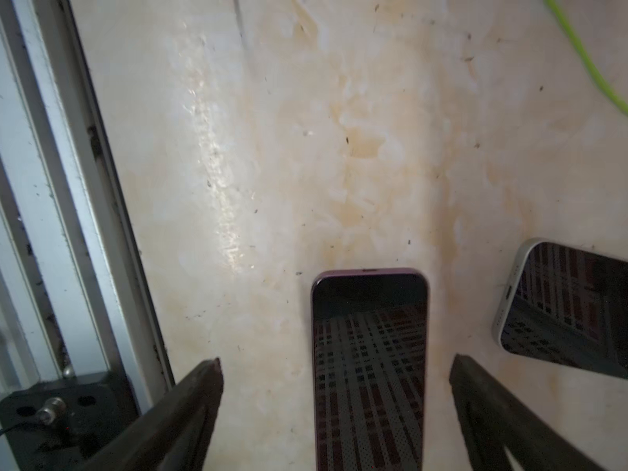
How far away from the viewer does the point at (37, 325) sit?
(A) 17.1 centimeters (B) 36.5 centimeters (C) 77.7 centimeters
A
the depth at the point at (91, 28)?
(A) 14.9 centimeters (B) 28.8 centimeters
A
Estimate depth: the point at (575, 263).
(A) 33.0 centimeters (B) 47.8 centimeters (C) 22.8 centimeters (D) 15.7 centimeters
D
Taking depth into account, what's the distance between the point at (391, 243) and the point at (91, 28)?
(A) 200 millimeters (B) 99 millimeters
A
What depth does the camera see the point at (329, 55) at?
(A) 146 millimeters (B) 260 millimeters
A
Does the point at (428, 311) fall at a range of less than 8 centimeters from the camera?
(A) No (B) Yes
A
